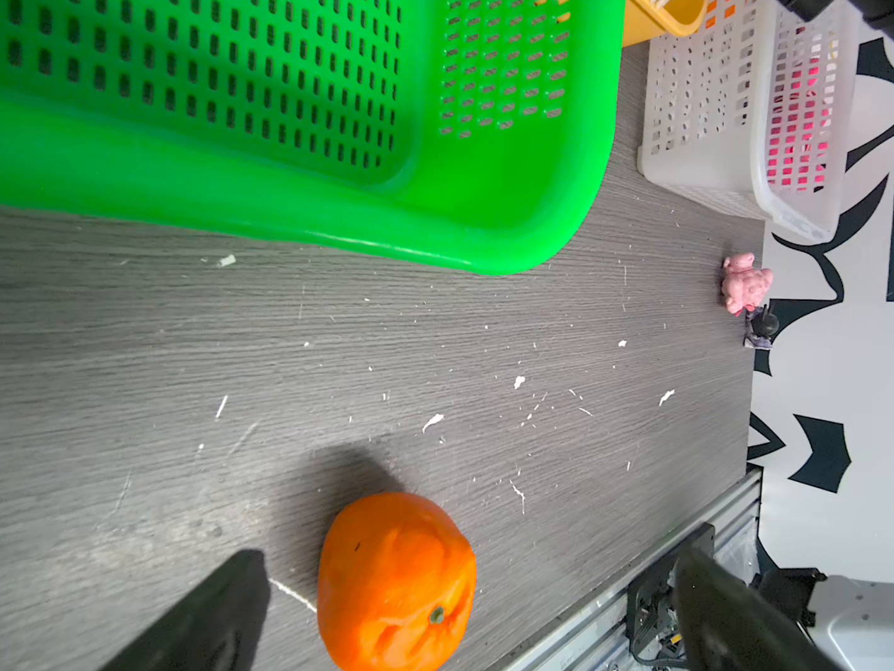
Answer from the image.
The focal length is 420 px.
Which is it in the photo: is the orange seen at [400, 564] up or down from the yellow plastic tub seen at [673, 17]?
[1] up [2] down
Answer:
2
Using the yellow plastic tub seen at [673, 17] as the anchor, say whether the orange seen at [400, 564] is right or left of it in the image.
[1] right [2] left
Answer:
2
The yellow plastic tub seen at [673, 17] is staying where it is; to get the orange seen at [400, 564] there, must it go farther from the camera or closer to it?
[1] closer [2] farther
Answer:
2
